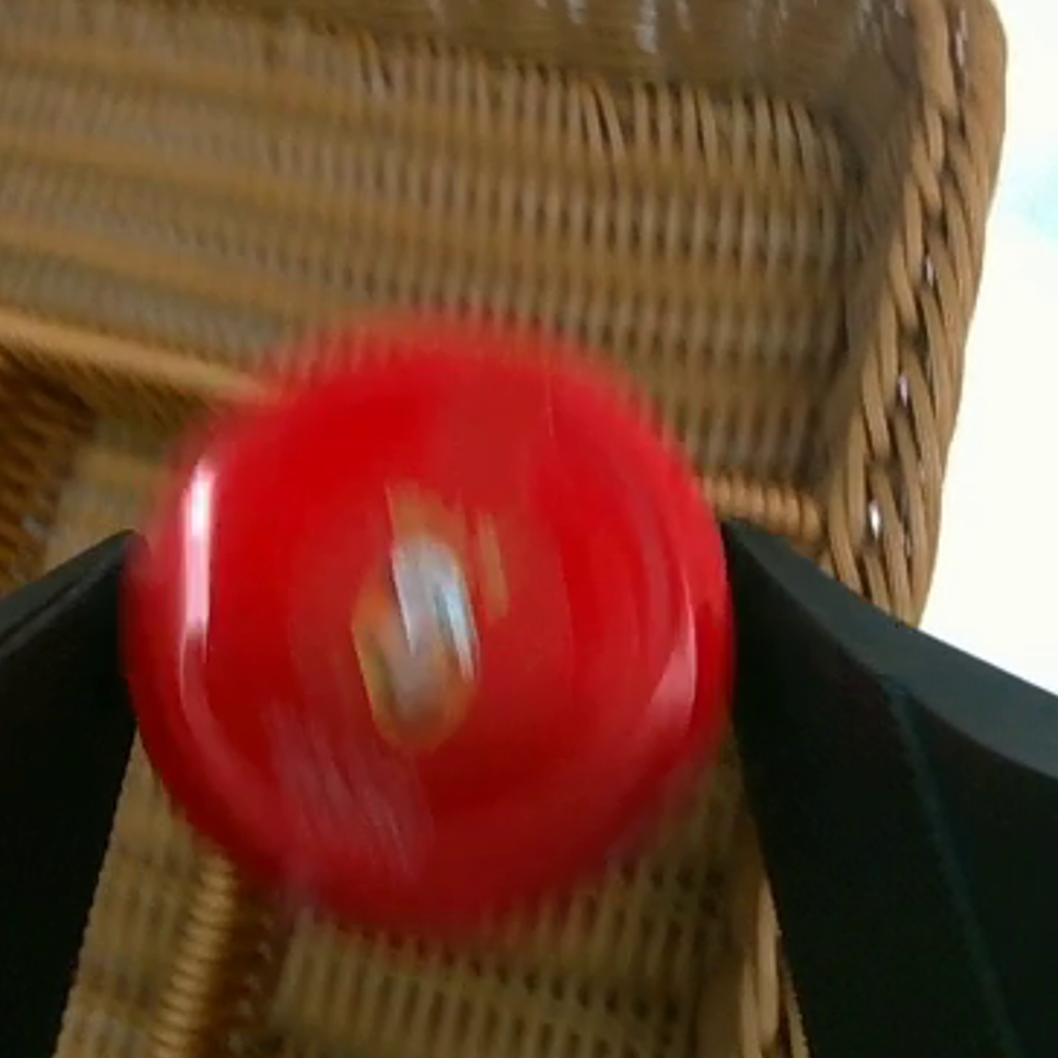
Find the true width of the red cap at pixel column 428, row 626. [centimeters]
About 6.5 centimeters
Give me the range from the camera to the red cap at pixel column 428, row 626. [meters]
About 0.118 meters
